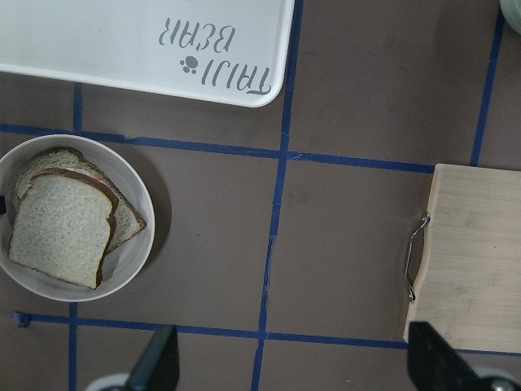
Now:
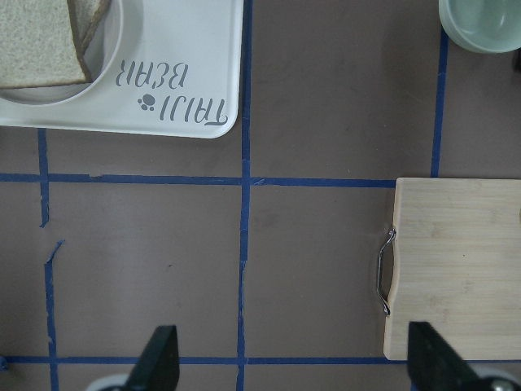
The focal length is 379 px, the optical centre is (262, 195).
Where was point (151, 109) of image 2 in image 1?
[193, 72]
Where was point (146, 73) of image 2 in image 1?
[191, 34]
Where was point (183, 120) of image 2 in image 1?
[225, 86]
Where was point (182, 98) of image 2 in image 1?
[226, 63]
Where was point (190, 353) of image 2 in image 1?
[211, 324]
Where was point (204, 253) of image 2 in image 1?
[234, 225]
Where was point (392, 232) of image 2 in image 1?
[426, 218]
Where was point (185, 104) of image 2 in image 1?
[228, 70]
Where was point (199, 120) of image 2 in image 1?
[241, 88]
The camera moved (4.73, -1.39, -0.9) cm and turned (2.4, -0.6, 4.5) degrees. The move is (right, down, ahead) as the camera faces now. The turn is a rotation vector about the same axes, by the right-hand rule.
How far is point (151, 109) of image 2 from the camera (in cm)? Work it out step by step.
In image 1: (193, 72)
Lens distortion: small
Without the rotation = (193, 72) rotated by (-2.4, 0.6, -4.5) degrees = (189, 95)
Shift in x = 189 − 151 = 38 px
Pixels from centre = 189 − 262 = -73 px
Depth = (focal length × move right − pixels from centre × move ahead) / shift = (379 × 4.73 − (-73) × (-0.9)) / 38 = (1792.67 − 65.7) / 38 = 1726.97 / 38 = 45.4 cm
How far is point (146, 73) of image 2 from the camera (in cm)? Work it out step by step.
In image 1: (191, 34)
Lens distortion: small
Without the rotation = (191, 34) rotated by (-2.4, 0.6, -4.5) degrees = (185, 58)
Shift in x = 185 − 146 = 39 px
Pixels from centre = 185 − 262 = -77 px
Depth = (focal length × move right − pixels from centre × move ahead) / shift = (379 × 4.73 − (-77) × (-0.9)) / 39 = (1792.67 − 69.3) / 39 = 1723.37 / 39 = 44.2 cm
